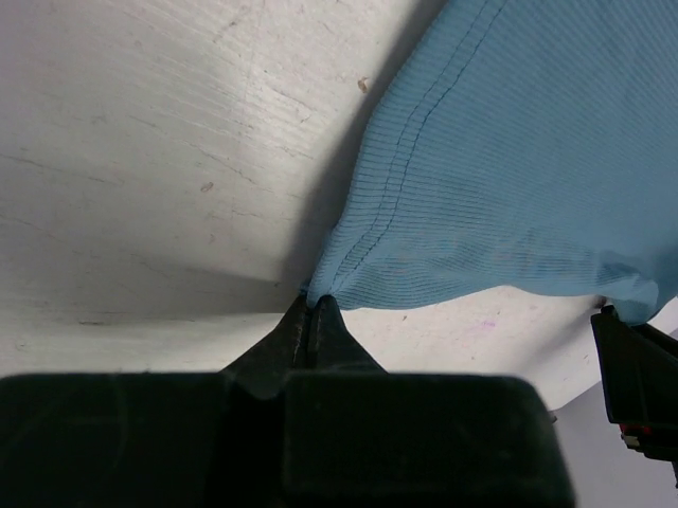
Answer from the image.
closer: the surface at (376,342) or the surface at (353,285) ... The surface at (353,285)
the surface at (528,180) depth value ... 15 centimetres
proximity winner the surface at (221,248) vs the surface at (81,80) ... The surface at (81,80)
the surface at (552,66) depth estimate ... 12 centimetres
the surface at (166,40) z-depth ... 7 centimetres
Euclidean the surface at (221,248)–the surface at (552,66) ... 11 centimetres
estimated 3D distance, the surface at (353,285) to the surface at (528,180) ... 8 centimetres
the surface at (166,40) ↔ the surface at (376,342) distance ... 16 centimetres
